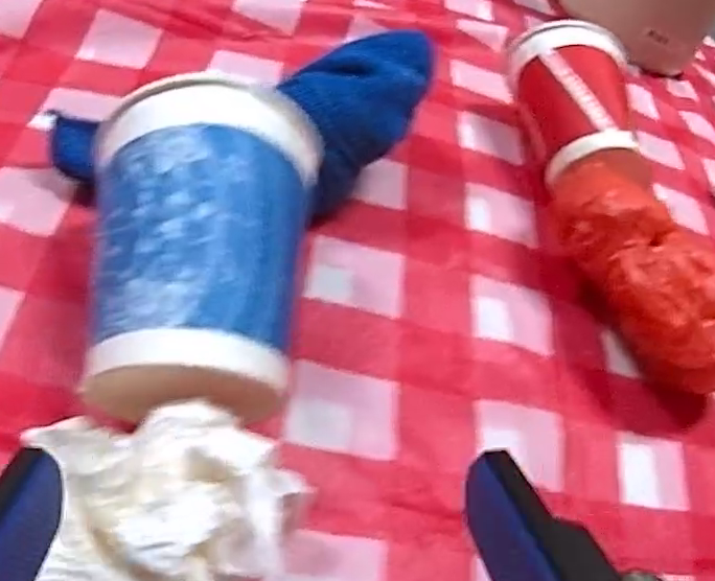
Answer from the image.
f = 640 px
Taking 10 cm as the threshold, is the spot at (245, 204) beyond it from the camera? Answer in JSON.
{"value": true}
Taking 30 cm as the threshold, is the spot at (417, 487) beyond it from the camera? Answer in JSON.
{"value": false}
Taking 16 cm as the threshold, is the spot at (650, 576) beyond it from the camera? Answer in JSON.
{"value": false}
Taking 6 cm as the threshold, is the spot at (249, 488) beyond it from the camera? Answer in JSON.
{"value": true}
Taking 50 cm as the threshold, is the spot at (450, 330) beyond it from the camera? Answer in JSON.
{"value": false}
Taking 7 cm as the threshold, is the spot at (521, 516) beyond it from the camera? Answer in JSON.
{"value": true}
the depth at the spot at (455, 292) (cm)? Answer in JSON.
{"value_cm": 24.6}
